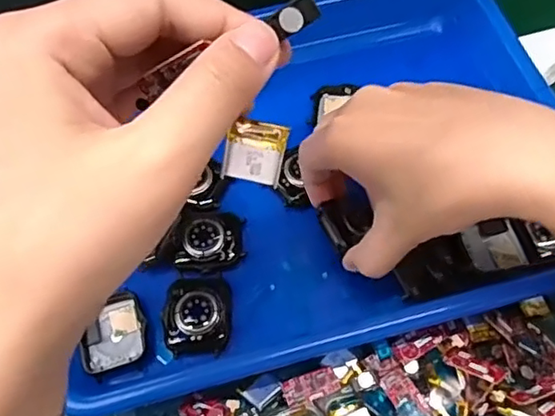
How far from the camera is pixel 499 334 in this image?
31.2cm

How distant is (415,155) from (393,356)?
0.401ft

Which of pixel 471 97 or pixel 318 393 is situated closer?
pixel 471 97

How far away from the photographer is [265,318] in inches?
12.94

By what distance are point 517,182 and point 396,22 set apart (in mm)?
245

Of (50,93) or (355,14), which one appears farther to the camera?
(355,14)

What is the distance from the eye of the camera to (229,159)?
18.5 cm

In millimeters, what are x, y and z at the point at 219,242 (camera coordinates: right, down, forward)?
(-34, 20, 342)

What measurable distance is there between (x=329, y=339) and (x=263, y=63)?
0.203 m

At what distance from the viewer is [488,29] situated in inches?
15.95

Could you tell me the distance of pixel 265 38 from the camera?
0.544ft

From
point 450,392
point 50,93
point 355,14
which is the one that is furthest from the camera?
point 355,14

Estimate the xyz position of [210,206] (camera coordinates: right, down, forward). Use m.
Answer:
(-0.041, -0.001, 0.358)

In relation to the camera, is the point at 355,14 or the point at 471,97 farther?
the point at 355,14

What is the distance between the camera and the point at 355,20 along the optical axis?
0.450m

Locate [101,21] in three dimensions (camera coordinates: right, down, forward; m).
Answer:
(-0.046, -0.048, 0.151)

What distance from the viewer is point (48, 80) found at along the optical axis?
14.0cm

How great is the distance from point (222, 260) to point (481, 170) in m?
0.158

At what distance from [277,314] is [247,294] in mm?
20

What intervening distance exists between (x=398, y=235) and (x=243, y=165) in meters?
0.113

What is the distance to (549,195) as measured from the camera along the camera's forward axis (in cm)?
23.1

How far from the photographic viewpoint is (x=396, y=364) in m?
0.312

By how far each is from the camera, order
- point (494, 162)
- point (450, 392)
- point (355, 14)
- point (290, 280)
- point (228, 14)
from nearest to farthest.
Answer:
point (228, 14)
point (494, 162)
point (450, 392)
point (290, 280)
point (355, 14)
